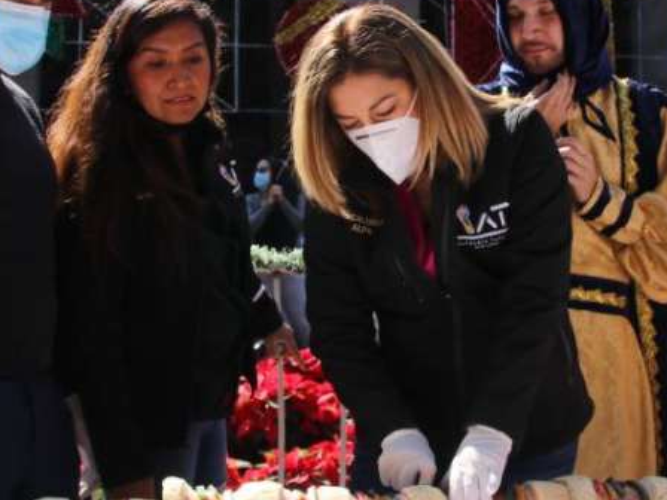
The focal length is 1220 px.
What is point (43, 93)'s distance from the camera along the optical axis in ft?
41.3

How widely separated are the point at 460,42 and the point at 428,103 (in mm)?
9793

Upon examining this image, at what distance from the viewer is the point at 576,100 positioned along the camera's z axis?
10.2 feet

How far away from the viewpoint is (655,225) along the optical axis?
116 inches

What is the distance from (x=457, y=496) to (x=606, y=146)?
147 centimetres

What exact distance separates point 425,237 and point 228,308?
66 cm

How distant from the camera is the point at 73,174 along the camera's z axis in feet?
9.19

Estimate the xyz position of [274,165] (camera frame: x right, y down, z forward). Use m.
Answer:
(-0.57, -0.83, 11.96)

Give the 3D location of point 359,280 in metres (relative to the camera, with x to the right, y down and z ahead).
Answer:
(0.05, 0.06, 2.41)

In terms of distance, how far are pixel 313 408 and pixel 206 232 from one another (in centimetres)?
247

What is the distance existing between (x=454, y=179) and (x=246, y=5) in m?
12.4

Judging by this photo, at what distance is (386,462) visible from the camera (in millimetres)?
2187

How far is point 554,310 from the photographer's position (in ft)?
7.50

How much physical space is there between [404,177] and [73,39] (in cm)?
1058

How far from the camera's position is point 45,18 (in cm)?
257

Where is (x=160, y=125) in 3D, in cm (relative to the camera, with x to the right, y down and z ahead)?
(-40, -29, 284)

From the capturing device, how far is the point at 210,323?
2839 mm

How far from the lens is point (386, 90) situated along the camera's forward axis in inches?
89.6
